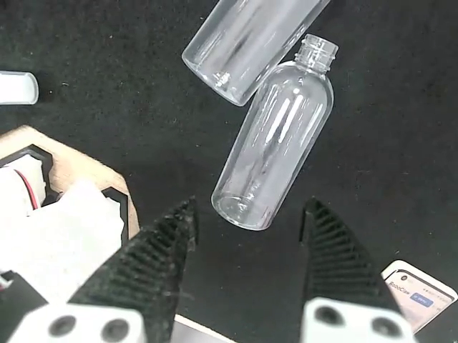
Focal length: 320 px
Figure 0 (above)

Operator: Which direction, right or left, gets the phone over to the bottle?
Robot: left
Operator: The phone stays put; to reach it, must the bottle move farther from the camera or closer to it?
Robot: farther
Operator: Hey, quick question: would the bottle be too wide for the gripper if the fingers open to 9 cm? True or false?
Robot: false
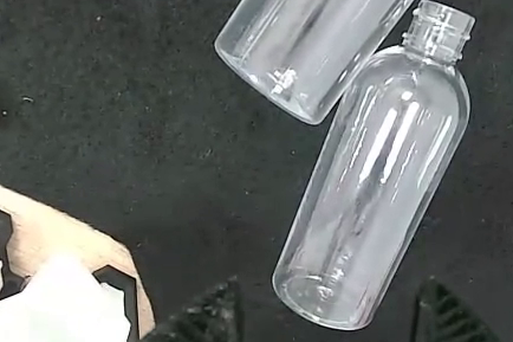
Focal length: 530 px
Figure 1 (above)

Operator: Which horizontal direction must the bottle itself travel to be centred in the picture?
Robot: left
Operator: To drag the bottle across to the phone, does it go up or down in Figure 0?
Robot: down
